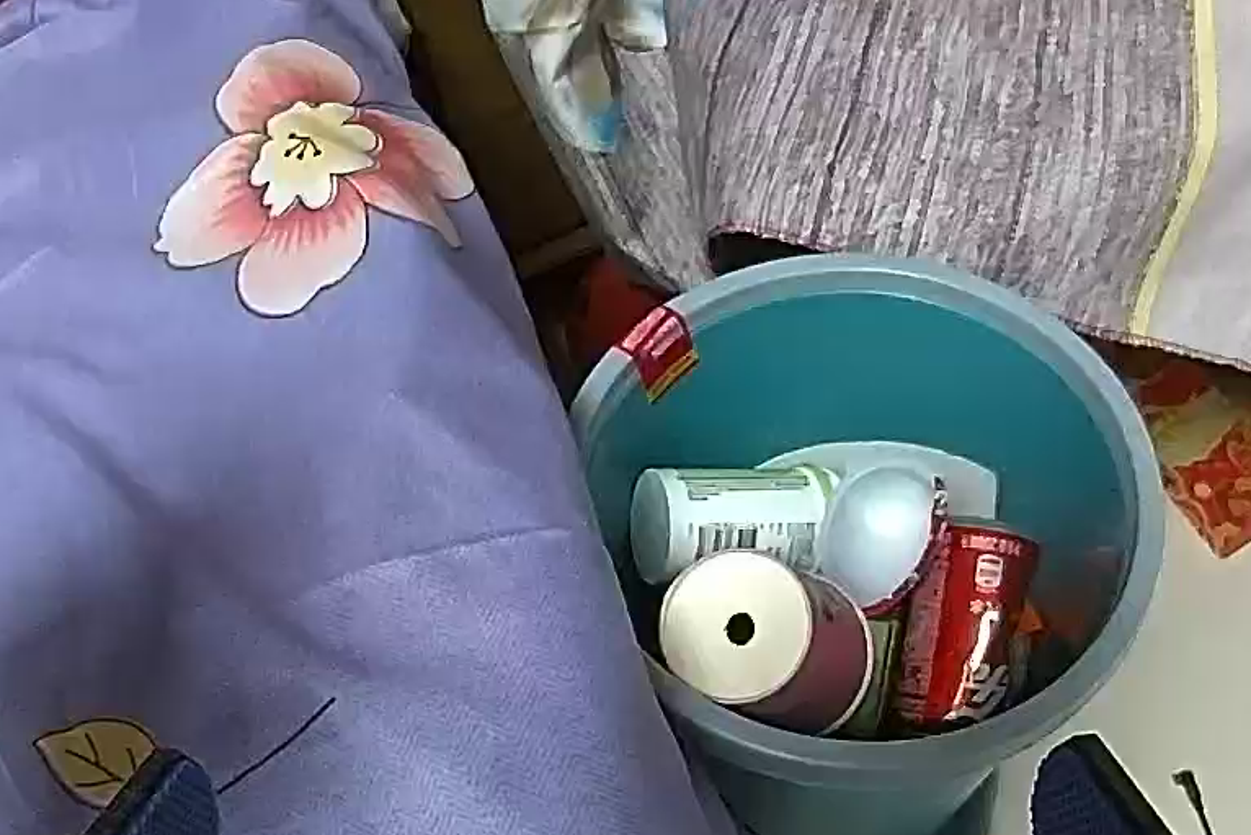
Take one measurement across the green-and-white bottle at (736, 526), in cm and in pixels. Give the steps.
True size ≈ 8.3 cm
Edge pixels: (629, 528), (822, 525)
Apparent size = √((822 - 629)² + (528 - 525)²) = 193 px
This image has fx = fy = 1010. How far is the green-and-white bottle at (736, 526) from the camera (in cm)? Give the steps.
Depth = focal length × true size / apparent size = 1010 × 8.3 / 193 = 43.4 cm
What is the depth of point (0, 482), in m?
0.33
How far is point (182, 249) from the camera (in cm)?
39.0
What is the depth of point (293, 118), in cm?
39.6
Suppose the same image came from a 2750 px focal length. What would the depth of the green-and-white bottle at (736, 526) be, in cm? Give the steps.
Depth = focal length × true size / apparent size = 2750 × 8.3 / 193 = 118.3 cm
